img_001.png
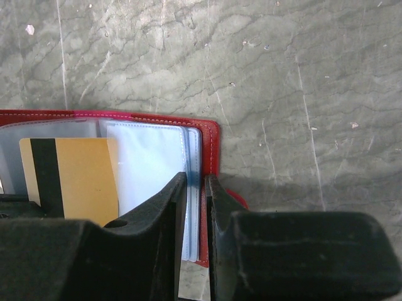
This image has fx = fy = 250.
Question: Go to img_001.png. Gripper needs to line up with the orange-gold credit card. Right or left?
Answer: left

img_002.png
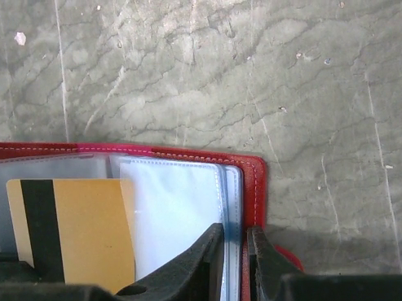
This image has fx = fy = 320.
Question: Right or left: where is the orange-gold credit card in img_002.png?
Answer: left

